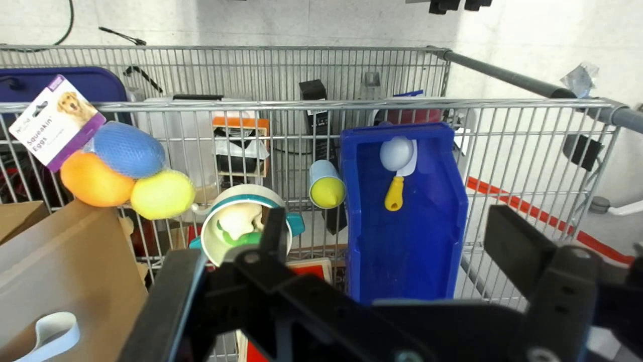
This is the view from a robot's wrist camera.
Question: How much distance separates the camera from the yellow handle near (394,194) in cm? No need to be exact. Say it as you would aloud.
Answer: fifty-four centimetres

Question: If you measured from the camera, would the blue trailer near (407,251) or the light-blue cup near (324,173) be closer?
Answer: the light-blue cup

Question: Measure the straight-line distance from the yellow handle near (394,194) to the spot at (626,297). I need it in cm. No need to be exact. Say it as you would aloud.
Answer: forty-three centimetres

Question: How much distance separates the camera from the spot at (605,136) in cm? No need to be exact. Say it as you would aloud.
Answer: fifty-five centimetres

Question: Which sits closer to the camera, the spot at (343,308) or the spot at (266,164), in this frame?
Answer: the spot at (343,308)

Question: The spot at (103,289) — depth in cm? No need to be exact. Say it as you would aloud.
Answer: fifty-two centimetres

Question: What's the straight distance from the blue trailer near (407,251) over to the light-blue cup near (324,173) in cm? No need to be exact. Say it as you would aloud.
Answer: twenty-one centimetres

